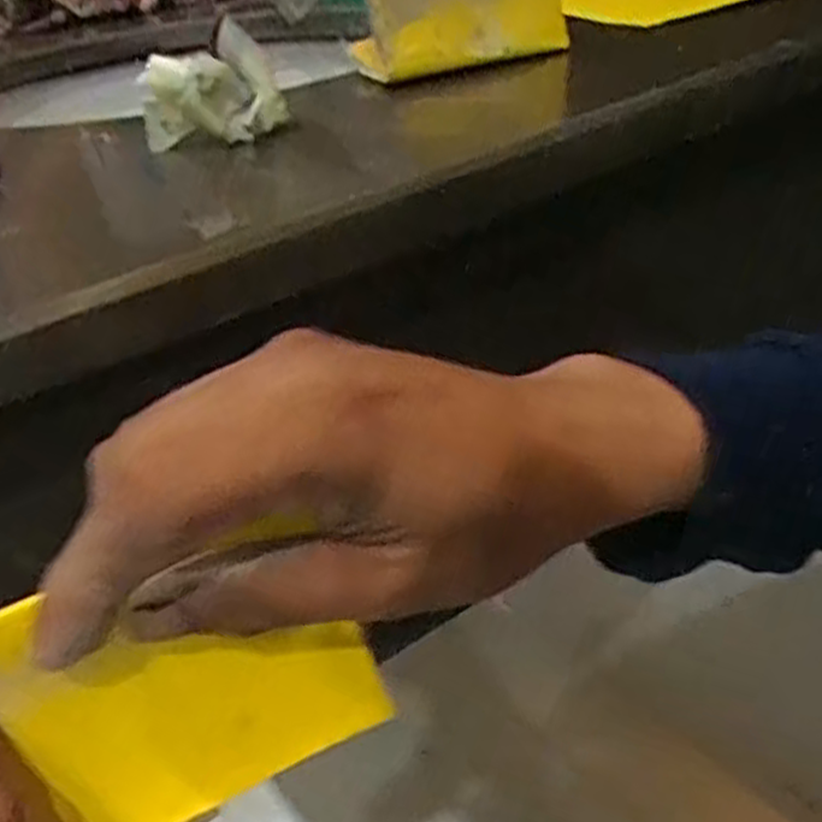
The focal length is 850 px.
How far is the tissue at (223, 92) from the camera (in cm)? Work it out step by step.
Opposite edges: (146, 140), (274, 72)
Actual span ≈ 5.3 cm
Span in pixels = √((274 - 146)² + (140 - 72)²) = 145 px
Depth = focal length × actual span / span in pixels = 850 × 5.3 / 145 = 31.1 cm
